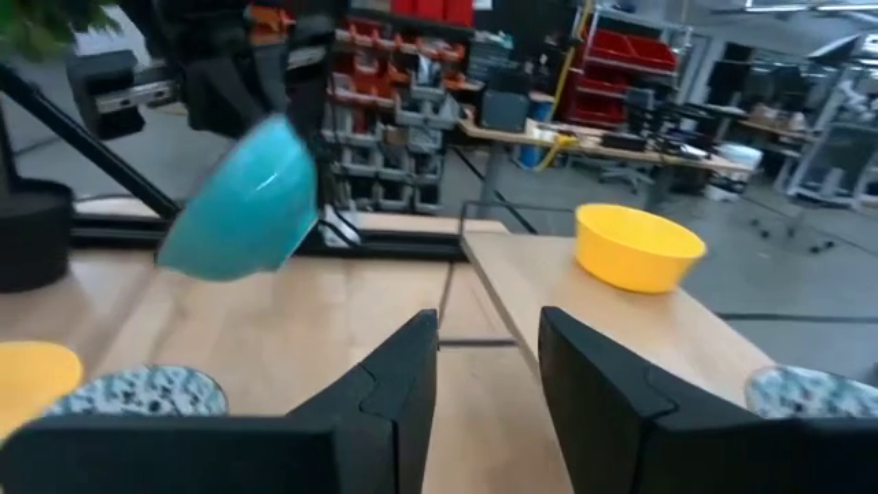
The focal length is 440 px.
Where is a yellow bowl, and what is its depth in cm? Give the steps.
Pixel: (638, 251)
Edges: (577, 234), (690, 266)
Size in pixels = √((690 - 577)² + (266 - 234)²) = 117 px
Physical size ≈ 10.1 cm
Depth = focal length × physical size / size in pixels = 440 × 10.1 / 117 = 38.0 cm
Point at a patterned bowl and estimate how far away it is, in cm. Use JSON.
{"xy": [147, 390], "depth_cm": 34.3}
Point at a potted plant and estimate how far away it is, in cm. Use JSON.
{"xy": [41, 22], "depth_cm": 39.4}
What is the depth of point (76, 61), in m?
0.245
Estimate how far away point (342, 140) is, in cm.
225.9
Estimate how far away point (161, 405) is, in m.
0.348
